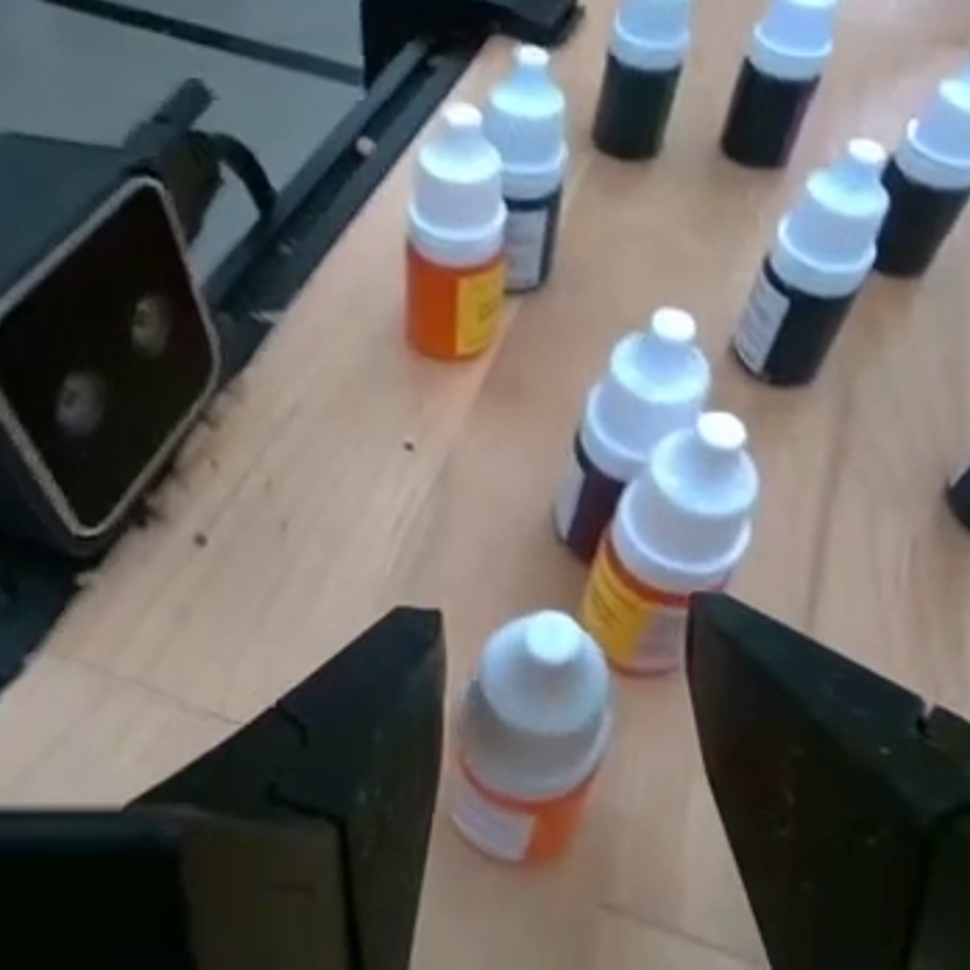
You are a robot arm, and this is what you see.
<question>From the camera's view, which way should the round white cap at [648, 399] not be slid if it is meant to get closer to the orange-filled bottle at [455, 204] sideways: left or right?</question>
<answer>Right</answer>
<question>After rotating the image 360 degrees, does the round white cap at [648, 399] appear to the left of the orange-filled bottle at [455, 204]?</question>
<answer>No</answer>
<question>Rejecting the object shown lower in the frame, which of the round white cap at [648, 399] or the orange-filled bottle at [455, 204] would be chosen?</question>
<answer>The orange-filled bottle</answer>
